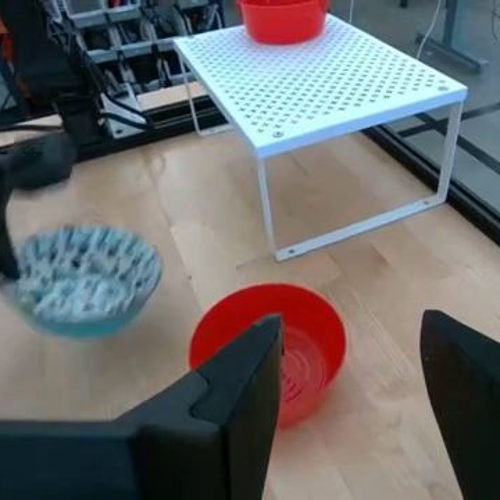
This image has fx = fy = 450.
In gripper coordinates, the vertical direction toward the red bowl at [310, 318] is down.
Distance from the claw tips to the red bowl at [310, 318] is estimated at 10.6 in.
